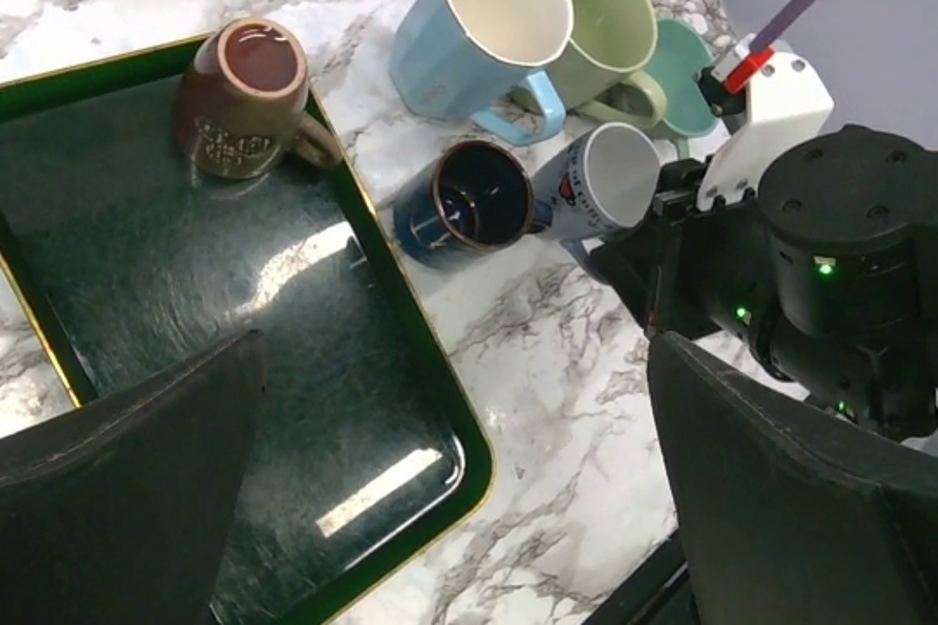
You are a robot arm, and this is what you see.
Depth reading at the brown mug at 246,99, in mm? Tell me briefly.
Roughly 318 millimeters from the viewpoint.
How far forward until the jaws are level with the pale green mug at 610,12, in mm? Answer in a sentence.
It's 363 millimeters.
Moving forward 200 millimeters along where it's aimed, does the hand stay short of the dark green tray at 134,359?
nope
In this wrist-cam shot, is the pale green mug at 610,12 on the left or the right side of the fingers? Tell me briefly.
Right, no doubt.
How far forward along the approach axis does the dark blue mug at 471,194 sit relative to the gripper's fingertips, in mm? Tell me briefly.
223 millimeters along the approach axis.
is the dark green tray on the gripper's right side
nope
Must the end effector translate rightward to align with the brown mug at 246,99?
nope
